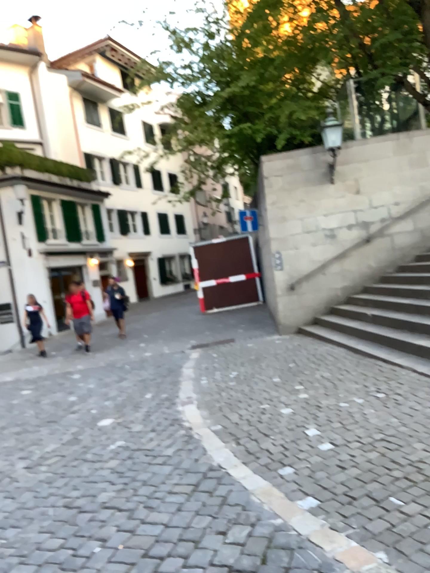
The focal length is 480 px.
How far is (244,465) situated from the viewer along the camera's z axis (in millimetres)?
3482

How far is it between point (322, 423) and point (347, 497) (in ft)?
4.10

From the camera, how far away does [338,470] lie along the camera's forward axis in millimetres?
3148

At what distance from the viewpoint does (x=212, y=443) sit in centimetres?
405

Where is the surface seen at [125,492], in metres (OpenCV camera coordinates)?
(-0.61, 1.46, 3.31)

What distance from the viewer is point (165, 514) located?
9.54 ft

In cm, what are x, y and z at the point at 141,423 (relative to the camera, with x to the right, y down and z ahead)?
(-74, 145, 490)

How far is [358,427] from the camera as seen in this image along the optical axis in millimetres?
3807

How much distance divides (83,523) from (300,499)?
4.37 feet

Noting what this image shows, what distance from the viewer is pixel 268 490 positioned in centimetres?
304

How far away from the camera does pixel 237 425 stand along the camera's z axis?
14.4ft

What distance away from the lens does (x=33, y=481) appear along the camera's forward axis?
374cm

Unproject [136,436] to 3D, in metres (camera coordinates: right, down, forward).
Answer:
(-0.72, 1.46, 4.51)

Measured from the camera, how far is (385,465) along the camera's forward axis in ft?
10.2
